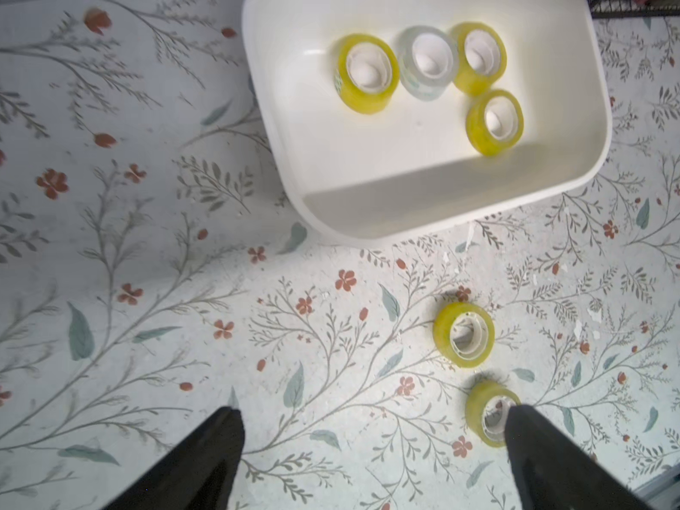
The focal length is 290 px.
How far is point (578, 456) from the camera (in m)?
0.071
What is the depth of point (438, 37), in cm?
23.1
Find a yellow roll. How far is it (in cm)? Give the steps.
Position in the image: (367, 76)
Edge pixels: (336, 68), (398, 81)
Apparent size = √((398 - 336)² + (81 - 68)²) = 63 px
Physical size ≈ 4.7 cm
Depth = focal length × physical size / apparent size = 290 × 4.7 / 63 = 21.6 cm
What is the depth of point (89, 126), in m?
0.189
